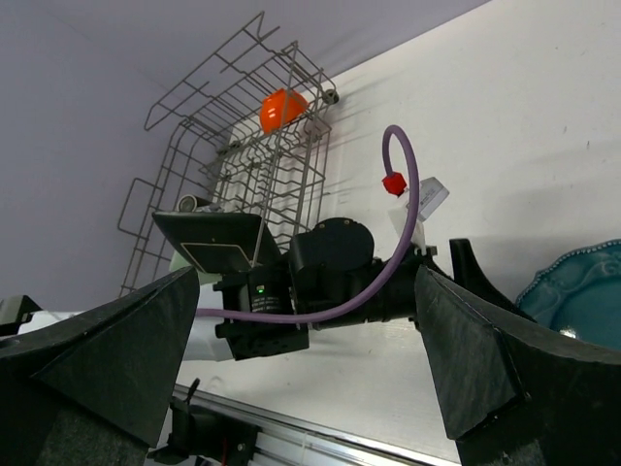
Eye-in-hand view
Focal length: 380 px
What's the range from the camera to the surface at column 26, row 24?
77.9 cm.

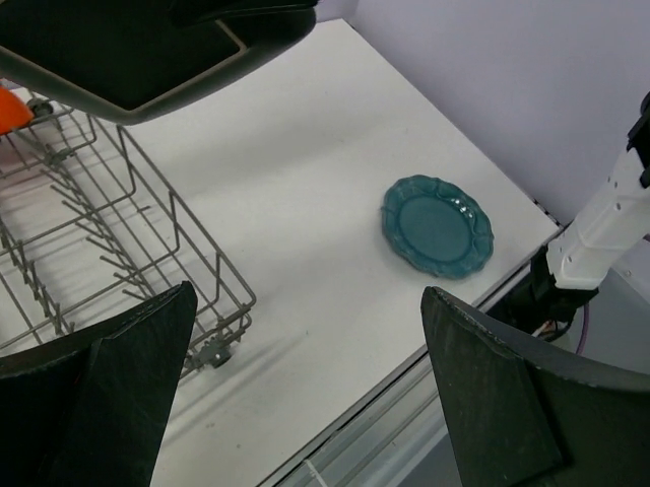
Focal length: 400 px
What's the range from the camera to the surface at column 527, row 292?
58.4 cm.

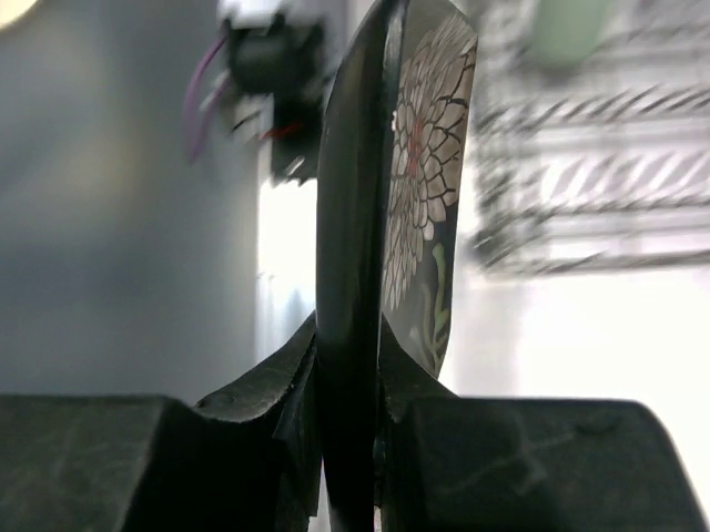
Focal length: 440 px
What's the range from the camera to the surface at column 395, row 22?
8.0 cm.

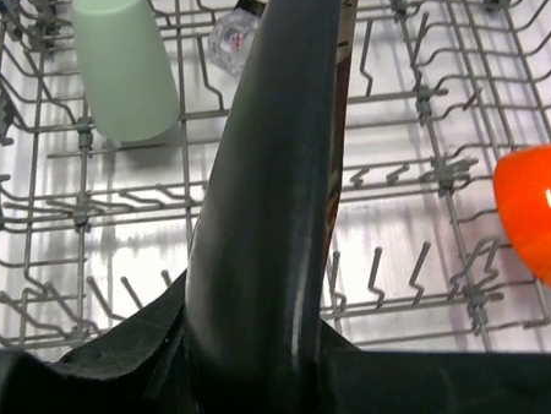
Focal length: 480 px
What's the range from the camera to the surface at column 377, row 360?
3.3 cm.

